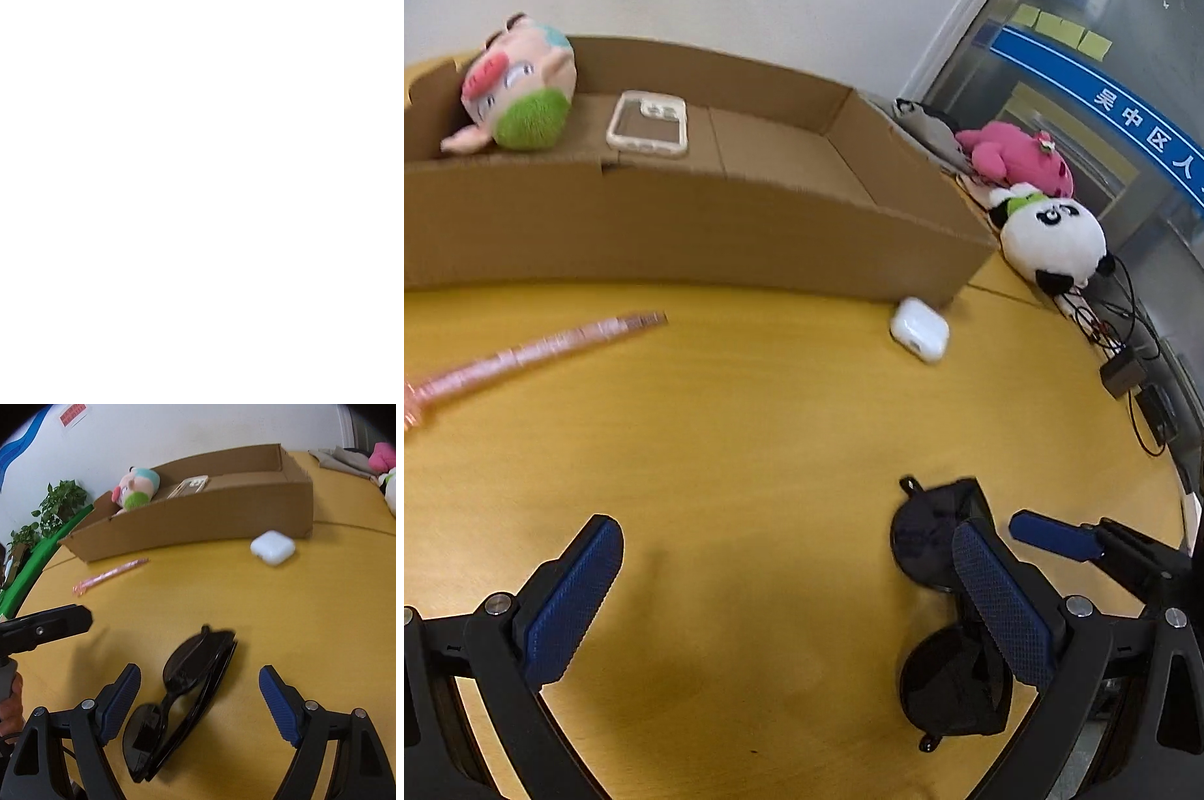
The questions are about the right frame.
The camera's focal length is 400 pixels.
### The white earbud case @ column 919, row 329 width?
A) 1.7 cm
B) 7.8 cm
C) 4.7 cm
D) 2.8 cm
C

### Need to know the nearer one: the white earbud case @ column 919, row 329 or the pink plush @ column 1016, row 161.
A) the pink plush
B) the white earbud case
B

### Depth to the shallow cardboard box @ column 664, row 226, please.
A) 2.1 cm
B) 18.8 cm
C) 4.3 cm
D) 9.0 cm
B

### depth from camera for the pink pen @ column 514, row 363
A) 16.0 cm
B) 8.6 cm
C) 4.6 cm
A

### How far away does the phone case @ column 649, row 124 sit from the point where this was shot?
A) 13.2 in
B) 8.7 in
A

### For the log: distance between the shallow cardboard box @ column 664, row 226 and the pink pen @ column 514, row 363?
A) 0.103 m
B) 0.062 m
A

